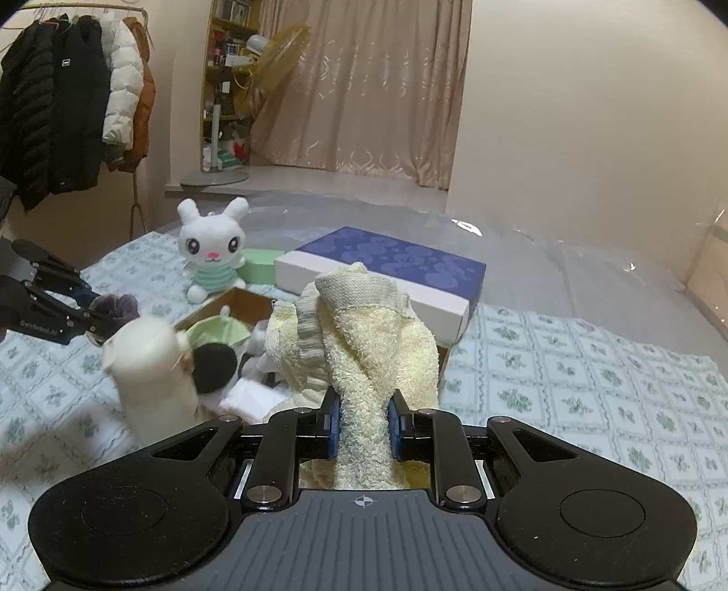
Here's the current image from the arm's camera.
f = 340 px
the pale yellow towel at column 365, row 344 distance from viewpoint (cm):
14.0
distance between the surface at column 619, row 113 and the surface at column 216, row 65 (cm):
209.7
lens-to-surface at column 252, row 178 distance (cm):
167.2
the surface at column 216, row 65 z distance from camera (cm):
148.6
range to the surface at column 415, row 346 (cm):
15.5
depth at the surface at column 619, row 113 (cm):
85.4
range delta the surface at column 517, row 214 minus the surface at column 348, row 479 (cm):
106.9
